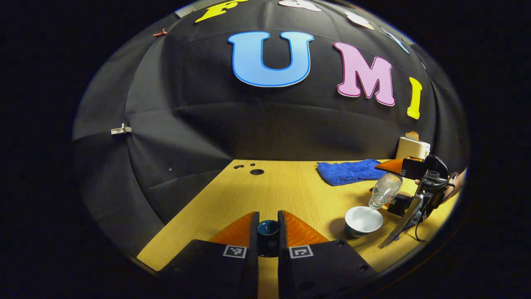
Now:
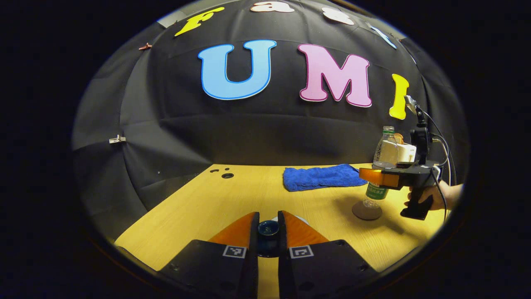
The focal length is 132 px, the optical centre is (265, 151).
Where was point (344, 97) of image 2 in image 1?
[373, 95]
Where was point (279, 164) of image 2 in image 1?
[307, 159]
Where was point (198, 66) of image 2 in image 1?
[228, 50]
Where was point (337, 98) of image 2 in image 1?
[368, 95]
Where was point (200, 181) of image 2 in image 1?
[227, 178]
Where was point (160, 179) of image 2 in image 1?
[171, 177]
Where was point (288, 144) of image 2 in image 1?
[322, 138]
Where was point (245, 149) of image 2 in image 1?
[277, 142]
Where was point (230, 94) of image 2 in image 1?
[267, 81]
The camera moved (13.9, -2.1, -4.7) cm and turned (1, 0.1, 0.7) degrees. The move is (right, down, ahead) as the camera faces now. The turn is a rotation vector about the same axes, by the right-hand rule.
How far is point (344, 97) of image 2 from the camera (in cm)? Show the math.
Match in image 1: (373, 95)
Lens distortion: too large to triangulate
Depth ≈ 44.4 cm
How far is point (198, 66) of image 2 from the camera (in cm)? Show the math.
Match in image 1: (228, 50)
Lens distortion: too large to triangulate
Depth ≈ 41.0 cm
